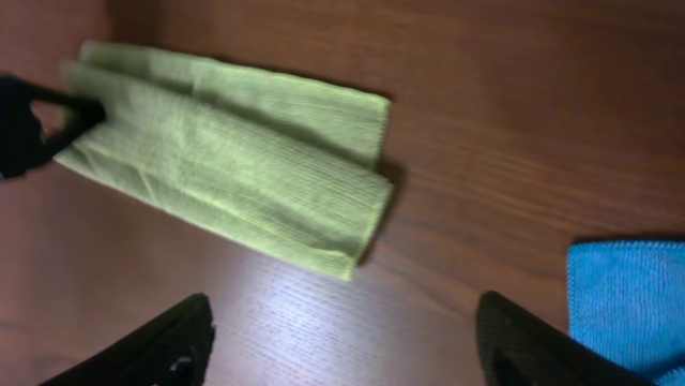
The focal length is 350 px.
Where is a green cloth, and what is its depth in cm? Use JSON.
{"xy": [239, 145], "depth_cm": 27.2}
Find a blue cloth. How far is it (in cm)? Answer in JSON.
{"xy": [626, 273], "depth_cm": 19.2}
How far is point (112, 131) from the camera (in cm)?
30.5
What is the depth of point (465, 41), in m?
0.220
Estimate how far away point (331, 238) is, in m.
0.254
